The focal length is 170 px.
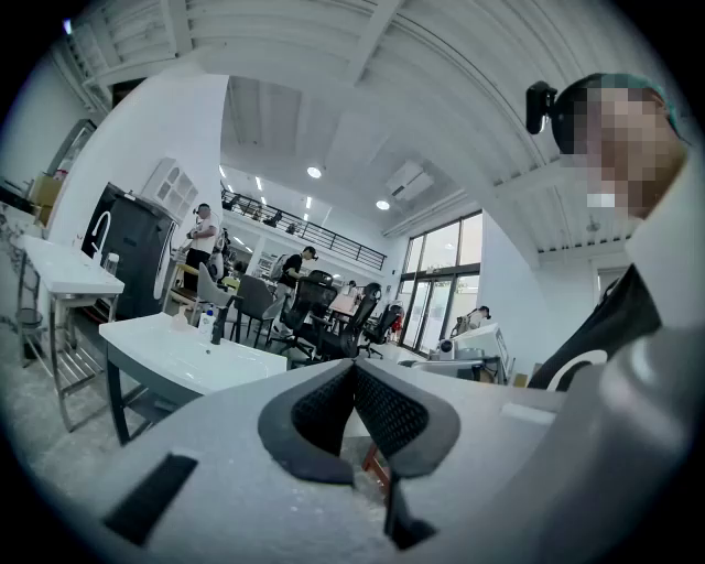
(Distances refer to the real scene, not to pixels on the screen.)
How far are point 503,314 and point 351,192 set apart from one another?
6.575m

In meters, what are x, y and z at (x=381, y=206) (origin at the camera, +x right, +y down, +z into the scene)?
(1.156, -2.823, 6.174)

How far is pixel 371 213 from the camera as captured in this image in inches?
285.60

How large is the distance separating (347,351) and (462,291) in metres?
3.951

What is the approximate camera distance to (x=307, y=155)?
530.5 centimetres

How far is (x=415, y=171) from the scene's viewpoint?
4.424 meters

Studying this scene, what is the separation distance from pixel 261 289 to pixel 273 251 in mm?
5521

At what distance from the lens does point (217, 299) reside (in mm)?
1070

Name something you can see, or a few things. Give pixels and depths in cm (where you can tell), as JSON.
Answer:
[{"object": "bottle", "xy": [206, 320], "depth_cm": 59.4}, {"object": "counter", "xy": [175, 359]}]

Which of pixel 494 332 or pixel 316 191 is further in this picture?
pixel 316 191

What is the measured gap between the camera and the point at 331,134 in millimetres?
4398

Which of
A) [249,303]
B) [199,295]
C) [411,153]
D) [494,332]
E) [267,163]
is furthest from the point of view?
[267,163]

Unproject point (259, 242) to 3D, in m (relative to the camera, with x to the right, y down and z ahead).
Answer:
(-3.592, -1.378, 5.896)

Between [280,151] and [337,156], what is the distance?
2.281m

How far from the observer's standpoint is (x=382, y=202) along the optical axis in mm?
6007

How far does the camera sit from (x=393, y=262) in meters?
7.171

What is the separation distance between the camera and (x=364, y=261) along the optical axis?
24.379 feet

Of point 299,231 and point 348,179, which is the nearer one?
point 348,179
